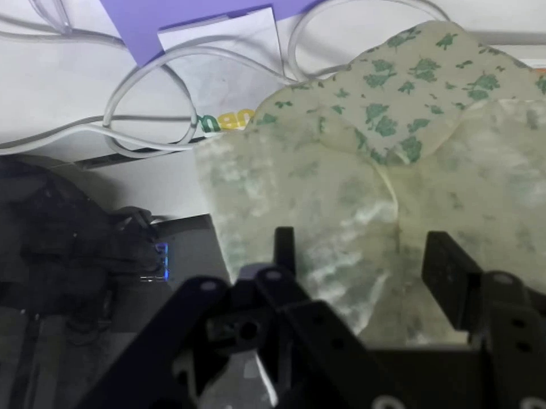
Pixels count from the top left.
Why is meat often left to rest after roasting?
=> So it keeps more of its juices
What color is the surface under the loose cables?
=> White
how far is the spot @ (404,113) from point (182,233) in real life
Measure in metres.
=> 0.591 metres.
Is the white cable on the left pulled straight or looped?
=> The white cable is looped loosely over itself.
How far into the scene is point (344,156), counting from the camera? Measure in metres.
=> 0.195 metres.
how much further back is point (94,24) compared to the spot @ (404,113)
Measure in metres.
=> 0.225 metres.
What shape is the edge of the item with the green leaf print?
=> Its edge is wavy, with rounded scallops.
